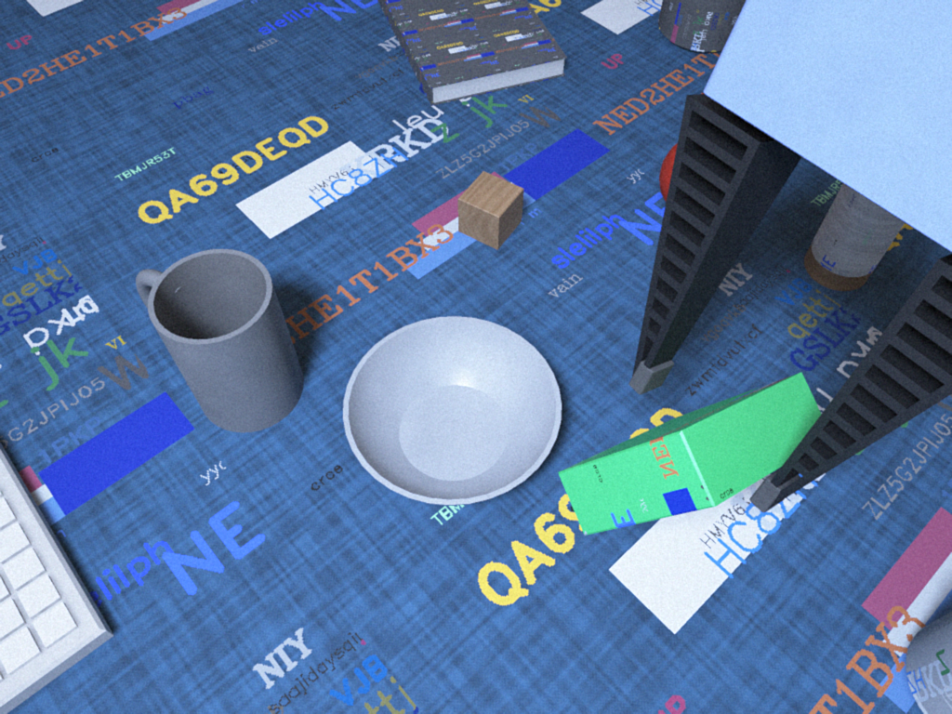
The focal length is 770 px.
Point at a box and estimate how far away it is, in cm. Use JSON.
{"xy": [692, 458], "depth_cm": 27.7}
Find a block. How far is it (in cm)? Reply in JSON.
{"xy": [490, 209], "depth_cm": 52.8}
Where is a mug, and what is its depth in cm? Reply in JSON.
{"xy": [235, 363], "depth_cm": 41.0}
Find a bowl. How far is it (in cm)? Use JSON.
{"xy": [452, 410], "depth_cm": 47.2}
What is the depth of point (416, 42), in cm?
66.3
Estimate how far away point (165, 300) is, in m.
0.422
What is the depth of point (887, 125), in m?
0.215
